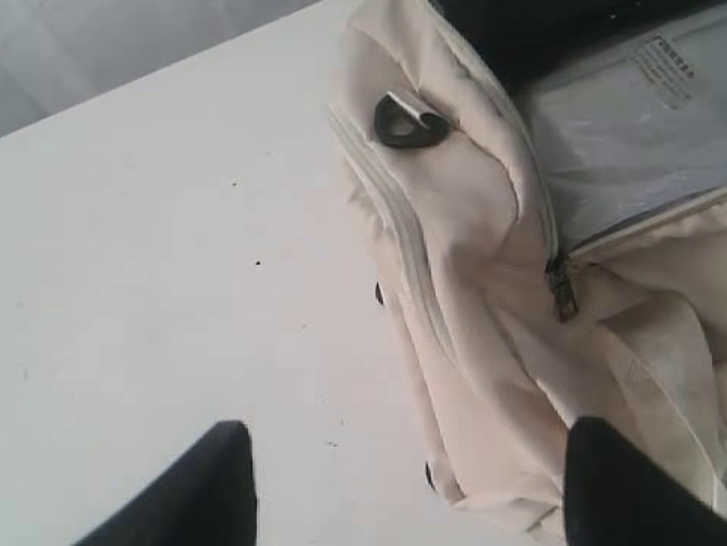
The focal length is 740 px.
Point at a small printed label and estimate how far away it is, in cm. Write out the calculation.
Pixel: (664, 68)
Opposite edges: (650, 85), (684, 57)
Span in pixels = √((684 - 650)² + (85 - 57)²) = 44 px
True span ≈ 2.6 cm
Depth = focal length · true span / span in pixels = 740 · 2.6 / 44 = 43.7 cm
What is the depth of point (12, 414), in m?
0.53
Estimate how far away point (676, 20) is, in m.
0.46
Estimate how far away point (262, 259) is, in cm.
55.5
